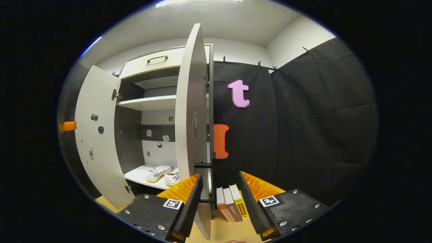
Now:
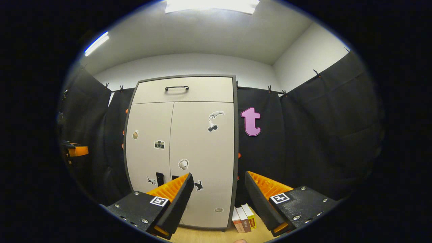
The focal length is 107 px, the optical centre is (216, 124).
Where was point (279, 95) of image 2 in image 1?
[270, 71]
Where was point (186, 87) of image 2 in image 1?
[165, 56]
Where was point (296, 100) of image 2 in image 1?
[287, 75]
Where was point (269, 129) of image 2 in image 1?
[259, 101]
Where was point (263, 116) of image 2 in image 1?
[252, 88]
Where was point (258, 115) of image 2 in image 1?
[246, 87]
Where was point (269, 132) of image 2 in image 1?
[259, 105]
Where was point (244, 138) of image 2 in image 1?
[232, 110]
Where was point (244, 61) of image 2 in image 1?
[235, 43]
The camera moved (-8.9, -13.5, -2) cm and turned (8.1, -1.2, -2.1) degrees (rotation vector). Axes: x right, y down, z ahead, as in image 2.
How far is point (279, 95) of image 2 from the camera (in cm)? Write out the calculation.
Same point in image 1: (270, 71)
Lens distortion: too large to triangulate
Depth ≈ 109.0 cm
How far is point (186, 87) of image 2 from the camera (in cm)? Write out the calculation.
Same point in image 1: (165, 56)
Lens distortion: too large to triangulate
Depth ≈ 46.2 cm
